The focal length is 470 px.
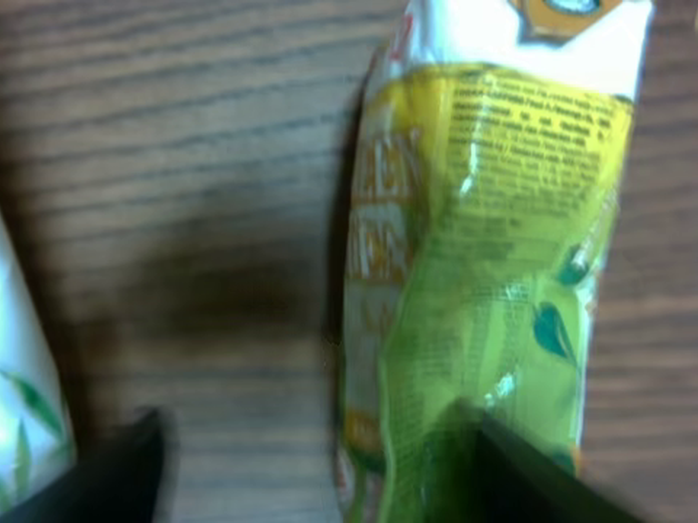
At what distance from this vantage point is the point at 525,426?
0.082 metres

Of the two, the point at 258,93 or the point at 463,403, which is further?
the point at 258,93

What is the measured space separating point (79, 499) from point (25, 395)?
46 millimetres

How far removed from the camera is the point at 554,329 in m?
0.082

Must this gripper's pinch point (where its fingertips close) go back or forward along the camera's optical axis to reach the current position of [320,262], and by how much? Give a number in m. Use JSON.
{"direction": "forward", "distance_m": 0.036}

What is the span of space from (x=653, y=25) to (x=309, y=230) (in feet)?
0.389

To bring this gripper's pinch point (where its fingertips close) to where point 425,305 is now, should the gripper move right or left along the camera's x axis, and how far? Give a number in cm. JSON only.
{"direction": "right", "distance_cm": 1.9}

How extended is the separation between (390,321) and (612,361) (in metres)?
0.099

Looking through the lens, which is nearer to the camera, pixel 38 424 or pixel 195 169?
pixel 38 424

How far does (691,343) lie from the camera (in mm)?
151

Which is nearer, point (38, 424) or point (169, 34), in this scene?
point (38, 424)

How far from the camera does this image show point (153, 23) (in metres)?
0.121

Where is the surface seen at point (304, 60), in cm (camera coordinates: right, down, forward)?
(-1.2, -5.5, 12.8)

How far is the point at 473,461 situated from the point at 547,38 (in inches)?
2.79

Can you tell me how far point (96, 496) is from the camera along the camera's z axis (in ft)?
0.216

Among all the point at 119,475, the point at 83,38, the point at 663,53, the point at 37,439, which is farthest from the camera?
the point at 663,53

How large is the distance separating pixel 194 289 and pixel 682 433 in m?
0.153

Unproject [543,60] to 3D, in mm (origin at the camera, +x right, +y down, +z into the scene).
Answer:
(30, -31, 75)

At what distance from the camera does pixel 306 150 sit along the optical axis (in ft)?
0.424

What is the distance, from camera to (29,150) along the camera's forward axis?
0.117 meters

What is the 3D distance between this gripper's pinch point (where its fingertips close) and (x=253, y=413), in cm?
4.1

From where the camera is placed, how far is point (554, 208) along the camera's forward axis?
0.078m

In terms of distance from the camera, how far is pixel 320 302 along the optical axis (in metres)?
0.131

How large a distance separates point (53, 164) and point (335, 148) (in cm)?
7.5

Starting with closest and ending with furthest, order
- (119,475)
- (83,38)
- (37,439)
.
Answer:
(119,475)
(37,439)
(83,38)

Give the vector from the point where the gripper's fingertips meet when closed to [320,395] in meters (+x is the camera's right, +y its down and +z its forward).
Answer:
(-0.001, 0.003, 0.037)

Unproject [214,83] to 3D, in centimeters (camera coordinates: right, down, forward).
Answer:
(-3.6, -4.8, 12.4)
